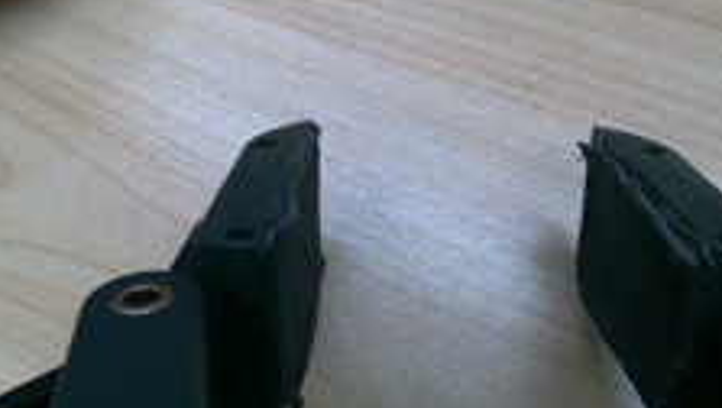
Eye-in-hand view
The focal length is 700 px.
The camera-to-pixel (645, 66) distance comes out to 0.124 m.
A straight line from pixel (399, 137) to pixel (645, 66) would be 0.047 m long.
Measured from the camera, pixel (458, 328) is 0.104 m away.
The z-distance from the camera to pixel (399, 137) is 0.119 m.
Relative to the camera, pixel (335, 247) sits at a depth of 0.111 m.
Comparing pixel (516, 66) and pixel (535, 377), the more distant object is pixel (516, 66).
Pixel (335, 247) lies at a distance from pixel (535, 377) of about 0.036 m.
